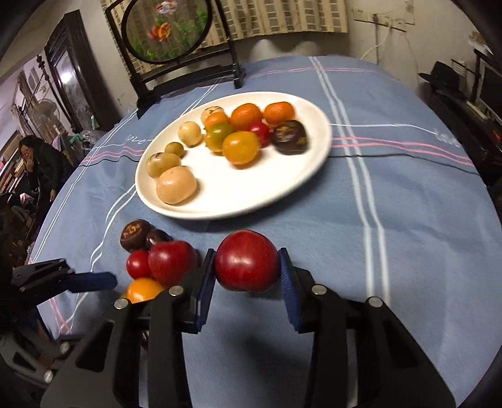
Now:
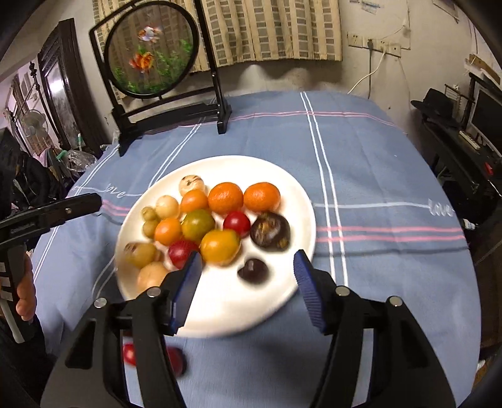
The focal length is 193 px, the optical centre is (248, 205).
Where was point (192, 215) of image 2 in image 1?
[214, 127]
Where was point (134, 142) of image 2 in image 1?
[152, 107]
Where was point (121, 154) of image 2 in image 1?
[139, 117]
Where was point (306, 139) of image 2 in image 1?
[317, 85]
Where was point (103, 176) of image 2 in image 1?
[122, 134]
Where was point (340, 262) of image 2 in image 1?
[357, 161]
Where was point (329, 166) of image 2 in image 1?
[339, 101]
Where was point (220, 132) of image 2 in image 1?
[236, 87]
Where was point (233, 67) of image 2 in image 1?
[244, 41]
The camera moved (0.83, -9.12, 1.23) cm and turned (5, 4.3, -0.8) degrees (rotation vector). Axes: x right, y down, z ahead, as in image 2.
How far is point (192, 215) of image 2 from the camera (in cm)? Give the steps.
Match in image 1: (214, 127)
Lens distortion: too large to triangulate
Estimated depth ≈ 21.8 cm
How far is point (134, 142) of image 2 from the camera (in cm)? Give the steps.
Match in image 1: (152, 107)
Lens distortion: too large to triangulate
Estimated depth ≈ 51.0 cm
